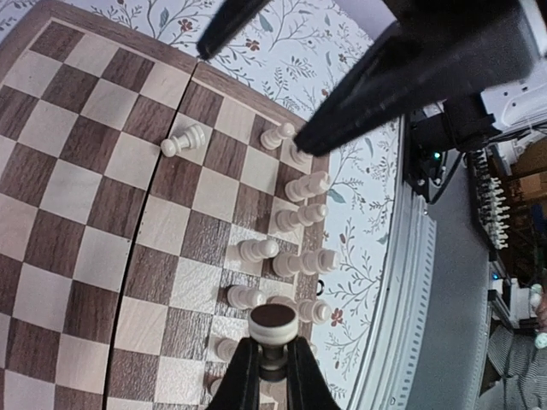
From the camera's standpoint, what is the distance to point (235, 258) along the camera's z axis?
0.188m

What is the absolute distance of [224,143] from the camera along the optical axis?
0.202m

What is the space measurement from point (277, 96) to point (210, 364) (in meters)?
0.244

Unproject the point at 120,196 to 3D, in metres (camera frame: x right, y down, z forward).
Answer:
(-0.086, -0.002, 0.153)

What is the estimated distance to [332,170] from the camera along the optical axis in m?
0.303

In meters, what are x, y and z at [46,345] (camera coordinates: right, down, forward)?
(-0.118, 0.076, 0.109)

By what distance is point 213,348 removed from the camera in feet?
0.539

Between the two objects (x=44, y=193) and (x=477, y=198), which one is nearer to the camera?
(x=44, y=193)

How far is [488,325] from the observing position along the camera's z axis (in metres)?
0.564

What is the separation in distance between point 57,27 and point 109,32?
0.040m

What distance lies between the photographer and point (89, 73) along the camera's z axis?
15.2 centimetres

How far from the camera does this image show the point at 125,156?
15.9 centimetres

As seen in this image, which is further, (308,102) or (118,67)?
(308,102)

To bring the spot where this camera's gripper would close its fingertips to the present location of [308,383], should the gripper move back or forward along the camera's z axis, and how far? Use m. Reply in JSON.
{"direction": "back", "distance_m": 0.029}

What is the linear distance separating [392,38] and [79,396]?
22.5 cm

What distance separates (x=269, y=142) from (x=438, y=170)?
0.394 meters

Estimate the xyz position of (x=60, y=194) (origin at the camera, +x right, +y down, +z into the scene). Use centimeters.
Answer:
(-11.6, -0.4, 13.2)

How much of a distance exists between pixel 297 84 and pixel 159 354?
284 mm

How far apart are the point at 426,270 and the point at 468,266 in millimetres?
230

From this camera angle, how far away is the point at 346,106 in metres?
0.078

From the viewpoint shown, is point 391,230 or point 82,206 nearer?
point 82,206

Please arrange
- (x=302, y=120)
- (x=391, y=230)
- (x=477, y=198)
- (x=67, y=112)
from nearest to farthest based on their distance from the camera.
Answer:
(x=67, y=112) < (x=302, y=120) < (x=391, y=230) < (x=477, y=198)

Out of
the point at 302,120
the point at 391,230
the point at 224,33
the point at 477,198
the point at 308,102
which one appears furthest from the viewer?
the point at 477,198

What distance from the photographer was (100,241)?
141 mm

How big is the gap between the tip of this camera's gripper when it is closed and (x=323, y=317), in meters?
0.074

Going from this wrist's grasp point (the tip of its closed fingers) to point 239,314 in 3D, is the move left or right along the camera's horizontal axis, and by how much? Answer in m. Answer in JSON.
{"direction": "left", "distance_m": 0.021}

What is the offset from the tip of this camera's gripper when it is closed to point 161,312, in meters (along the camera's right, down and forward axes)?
(-0.063, 0.012, 0.058)
